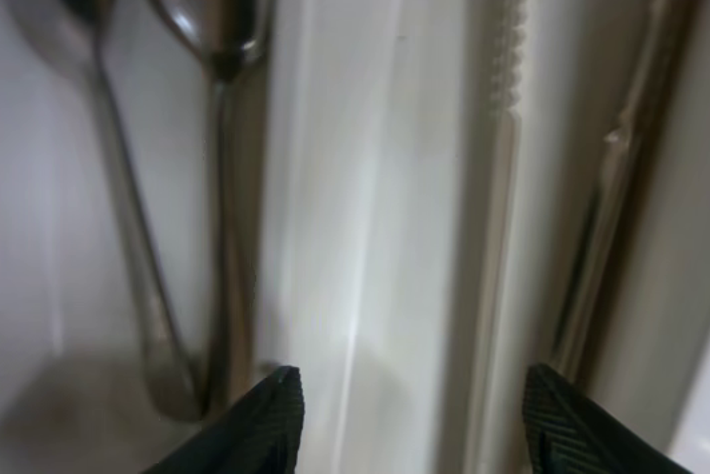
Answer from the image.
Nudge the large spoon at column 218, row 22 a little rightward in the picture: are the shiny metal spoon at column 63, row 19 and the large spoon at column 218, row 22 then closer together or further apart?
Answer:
further apart
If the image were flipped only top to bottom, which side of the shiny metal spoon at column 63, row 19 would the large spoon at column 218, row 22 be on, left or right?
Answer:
right
